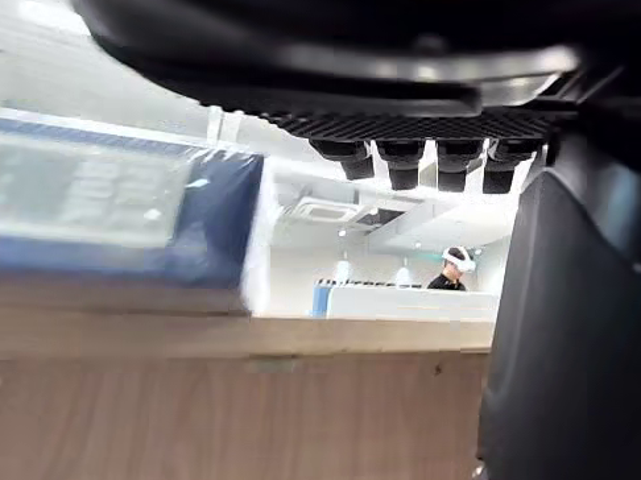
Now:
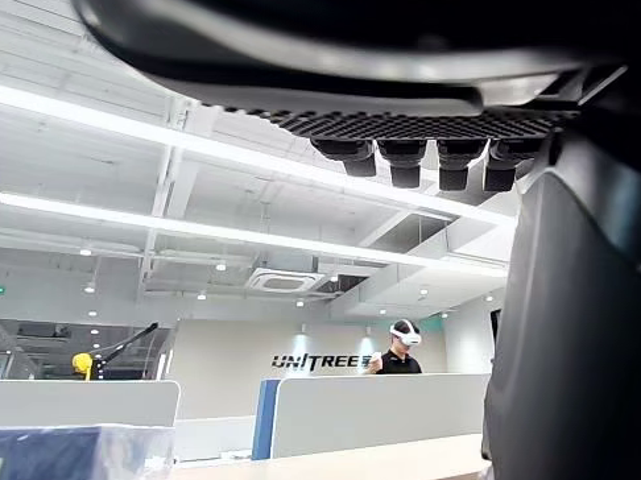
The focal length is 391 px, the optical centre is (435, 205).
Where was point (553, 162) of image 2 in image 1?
on the gripper
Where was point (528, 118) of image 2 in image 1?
on the gripper
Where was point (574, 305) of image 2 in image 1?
on the gripper
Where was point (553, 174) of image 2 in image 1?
on the gripper
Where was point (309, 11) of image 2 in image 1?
on the gripper
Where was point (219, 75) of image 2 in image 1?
on the gripper
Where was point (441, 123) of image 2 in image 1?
on the gripper
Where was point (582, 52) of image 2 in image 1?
on the gripper
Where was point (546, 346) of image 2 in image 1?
on the gripper
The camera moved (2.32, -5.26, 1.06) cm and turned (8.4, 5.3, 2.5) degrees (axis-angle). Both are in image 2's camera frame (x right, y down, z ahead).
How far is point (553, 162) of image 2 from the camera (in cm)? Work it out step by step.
Same point in image 1: it moves with the camera, so can't triangulate
Depth by eye: about 7.0 cm
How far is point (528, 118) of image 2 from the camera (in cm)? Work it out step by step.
Same point in image 1: it moves with the camera, so can't triangulate
Depth by eye: about 7.0 cm
